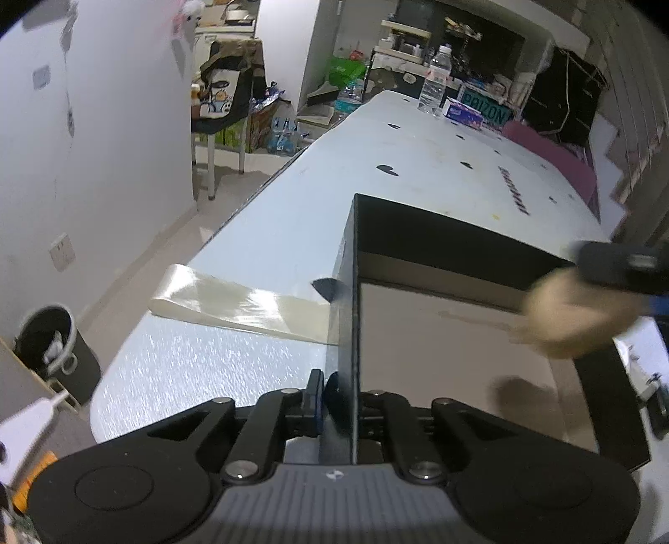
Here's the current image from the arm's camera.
Guess how far the long white table at 439,167 is from the lens. (Unit: inches) Number only. -> 17.6
Guess how far the box at 460,247 is from the lens. (Unit: inches) Number only. -> 7.6
Guess how far the surface at 578,185 is from the lens. (Unit: inches) Number only. -> 54.0
